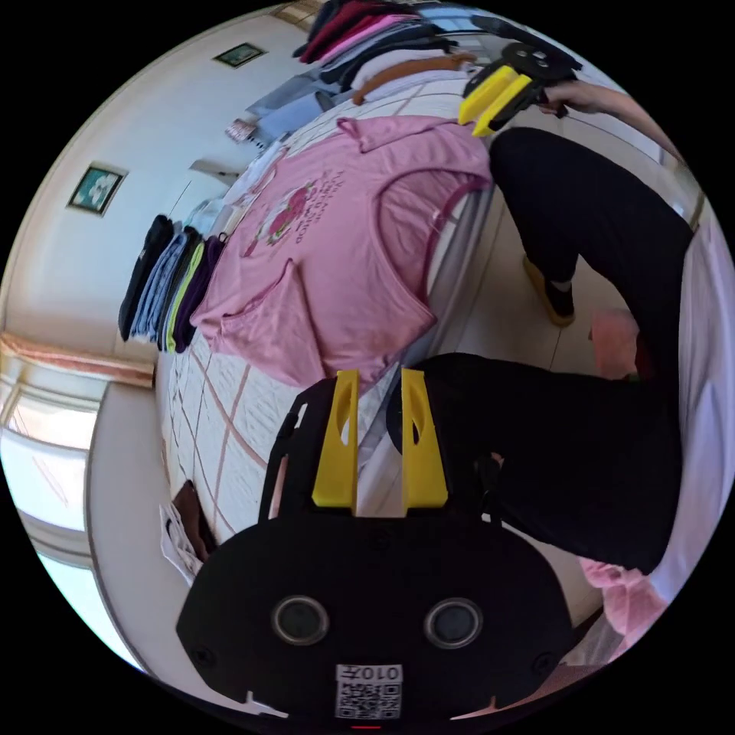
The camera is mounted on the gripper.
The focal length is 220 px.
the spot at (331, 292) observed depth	21.4 cm
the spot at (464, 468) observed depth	6.9 cm
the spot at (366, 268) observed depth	20.6 cm
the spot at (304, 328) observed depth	21.7 cm
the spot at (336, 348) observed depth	21.6 cm
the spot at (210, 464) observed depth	31.6 cm
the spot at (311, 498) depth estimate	6.2 cm
